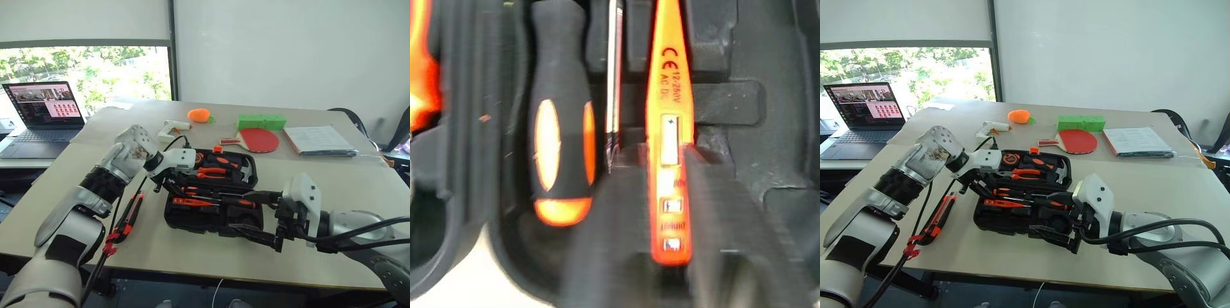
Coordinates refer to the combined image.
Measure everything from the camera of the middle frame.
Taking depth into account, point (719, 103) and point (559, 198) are 7.5 cm apart.
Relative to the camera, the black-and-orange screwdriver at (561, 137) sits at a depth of 12.2 cm.
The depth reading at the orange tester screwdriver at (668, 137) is 11.1 cm.
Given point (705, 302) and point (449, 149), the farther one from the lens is point (449, 149).
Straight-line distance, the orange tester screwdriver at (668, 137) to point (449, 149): 7.6 cm.
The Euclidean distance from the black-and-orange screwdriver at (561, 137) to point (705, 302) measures 7.3 cm.
